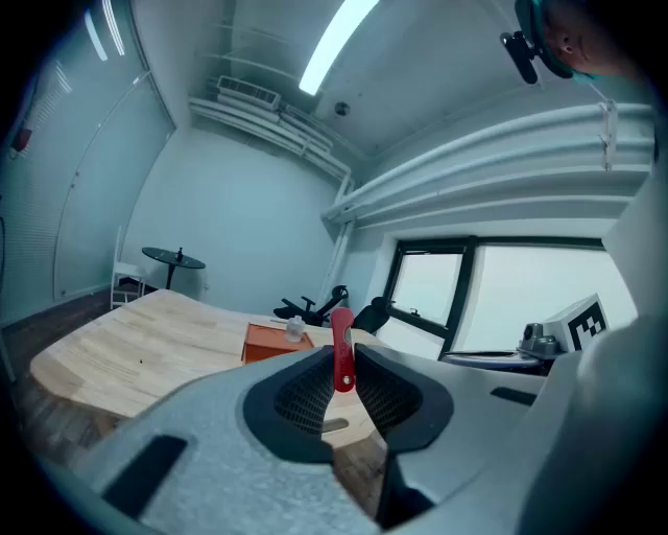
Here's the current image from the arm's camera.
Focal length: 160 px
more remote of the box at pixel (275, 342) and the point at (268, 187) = The point at (268, 187)
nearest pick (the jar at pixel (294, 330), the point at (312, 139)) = The jar at pixel (294, 330)
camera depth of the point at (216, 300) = 1.9 m
